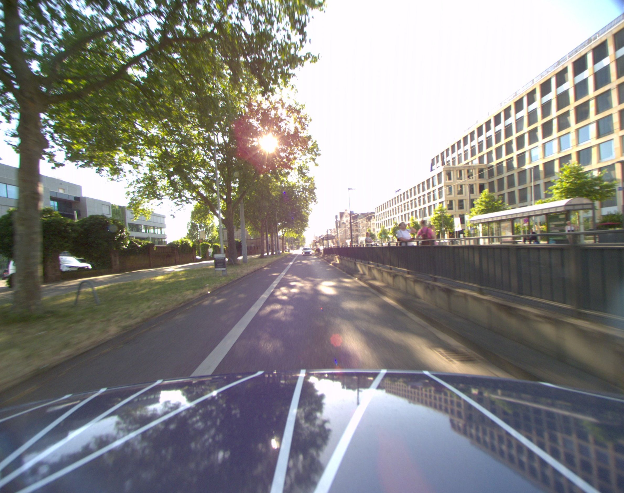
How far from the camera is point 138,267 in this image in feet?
69.8

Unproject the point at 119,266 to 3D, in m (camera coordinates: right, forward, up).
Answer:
(-15.82, 18.93, -1.67)

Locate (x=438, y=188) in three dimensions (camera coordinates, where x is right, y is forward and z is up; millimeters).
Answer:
(32818, 63775, 15011)

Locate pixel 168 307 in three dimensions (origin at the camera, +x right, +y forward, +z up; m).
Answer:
(-3.98, 6.41, -1.69)

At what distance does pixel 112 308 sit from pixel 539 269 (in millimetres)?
9384

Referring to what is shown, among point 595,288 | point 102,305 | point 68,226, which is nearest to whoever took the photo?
point 595,288

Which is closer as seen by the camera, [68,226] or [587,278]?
[587,278]

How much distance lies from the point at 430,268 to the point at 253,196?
79.4ft

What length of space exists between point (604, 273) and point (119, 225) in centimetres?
2470

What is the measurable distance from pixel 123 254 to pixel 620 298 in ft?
83.8

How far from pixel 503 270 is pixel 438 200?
68.7 meters

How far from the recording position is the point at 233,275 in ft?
45.7

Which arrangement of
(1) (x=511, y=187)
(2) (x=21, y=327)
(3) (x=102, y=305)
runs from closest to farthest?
1. (2) (x=21, y=327)
2. (3) (x=102, y=305)
3. (1) (x=511, y=187)

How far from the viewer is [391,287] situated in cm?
779

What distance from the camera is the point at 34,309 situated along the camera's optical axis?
5.18 meters

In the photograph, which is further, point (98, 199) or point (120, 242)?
point (98, 199)

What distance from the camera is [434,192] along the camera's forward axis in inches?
2616

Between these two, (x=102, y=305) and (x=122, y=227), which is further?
(x=122, y=227)

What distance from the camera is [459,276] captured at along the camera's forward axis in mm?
4545

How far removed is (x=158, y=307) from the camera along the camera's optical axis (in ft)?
21.2

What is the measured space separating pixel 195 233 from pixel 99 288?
199 feet

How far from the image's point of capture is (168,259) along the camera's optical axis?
2616 cm

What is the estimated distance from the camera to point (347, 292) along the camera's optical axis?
8.62m
